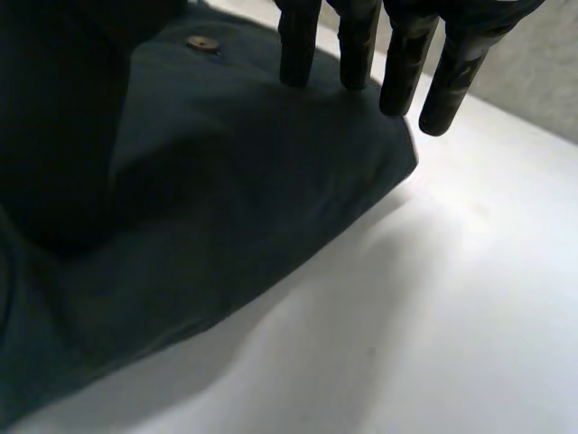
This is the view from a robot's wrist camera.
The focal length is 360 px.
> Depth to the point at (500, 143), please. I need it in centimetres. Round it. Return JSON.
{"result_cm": 47}
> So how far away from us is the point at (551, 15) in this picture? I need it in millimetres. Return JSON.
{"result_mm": 480}
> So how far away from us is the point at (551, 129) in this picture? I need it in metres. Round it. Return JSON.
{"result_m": 0.52}
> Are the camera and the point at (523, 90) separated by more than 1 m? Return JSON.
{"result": false}
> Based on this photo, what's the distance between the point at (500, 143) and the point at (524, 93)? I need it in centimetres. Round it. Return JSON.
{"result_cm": 12}
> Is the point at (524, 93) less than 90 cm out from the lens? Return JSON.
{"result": true}
